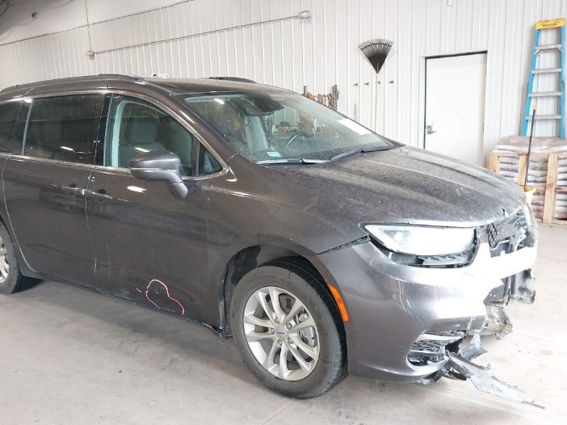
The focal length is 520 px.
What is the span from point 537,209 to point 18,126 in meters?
5.72

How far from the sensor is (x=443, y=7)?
7.39 m

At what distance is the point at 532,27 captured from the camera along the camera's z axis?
6845 mm

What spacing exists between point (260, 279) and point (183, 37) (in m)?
9.10

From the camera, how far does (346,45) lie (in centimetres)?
841

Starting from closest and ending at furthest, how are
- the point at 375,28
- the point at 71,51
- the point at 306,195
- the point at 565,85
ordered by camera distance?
the point at 306,195, the point at 565,85, the point at 375,28, the point at 71,51

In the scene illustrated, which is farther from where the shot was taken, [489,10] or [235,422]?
[489,10]

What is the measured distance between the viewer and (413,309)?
2.14 meters

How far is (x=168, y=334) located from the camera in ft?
11.0

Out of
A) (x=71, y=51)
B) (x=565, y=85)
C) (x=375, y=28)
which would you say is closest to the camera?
(x=565, y=85)

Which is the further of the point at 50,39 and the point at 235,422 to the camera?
the point at 50,39

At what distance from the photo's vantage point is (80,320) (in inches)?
143

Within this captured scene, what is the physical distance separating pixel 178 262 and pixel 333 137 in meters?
1.20

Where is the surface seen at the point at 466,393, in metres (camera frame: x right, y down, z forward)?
(0.91, 0.90, 2.61)

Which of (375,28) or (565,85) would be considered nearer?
(565,85)

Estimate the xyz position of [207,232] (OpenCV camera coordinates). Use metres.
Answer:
(-0.39, 0.10, 2.63)

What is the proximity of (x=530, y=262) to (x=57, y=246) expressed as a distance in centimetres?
281

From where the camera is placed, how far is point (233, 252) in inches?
101

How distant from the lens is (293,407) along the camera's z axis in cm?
251

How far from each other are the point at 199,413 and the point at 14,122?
101 inches

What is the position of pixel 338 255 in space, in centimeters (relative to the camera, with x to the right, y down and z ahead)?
(23, 18, 223)

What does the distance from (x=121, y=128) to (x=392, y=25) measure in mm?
5906

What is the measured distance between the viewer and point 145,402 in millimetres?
2575
